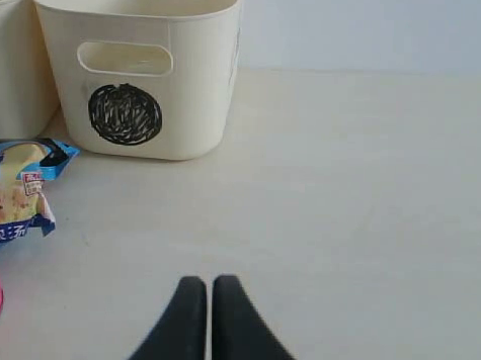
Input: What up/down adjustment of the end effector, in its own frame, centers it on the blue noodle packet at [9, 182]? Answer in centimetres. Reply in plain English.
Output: The TCP, moving up or down in the gripper's own frame to center on the blue noodle packet at [9, 182], needs to go 5.4 centimetres down.
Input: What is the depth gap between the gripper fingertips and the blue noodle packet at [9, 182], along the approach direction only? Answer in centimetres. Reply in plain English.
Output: The forward offset of the blue noodle packet at [9, 182] from the gripper's fingertips along the tool axis is 22.9 centimetres.
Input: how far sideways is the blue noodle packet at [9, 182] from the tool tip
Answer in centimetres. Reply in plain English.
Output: With respect to the gripper tips, the lateral displacement of the blue noodle packet at [9, 182] is 14.2 centimetres to the left.
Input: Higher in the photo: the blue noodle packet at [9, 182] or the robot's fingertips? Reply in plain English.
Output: In the photo, the blue noodle packet at [9, 182] appears higher than the robot's fingertips.
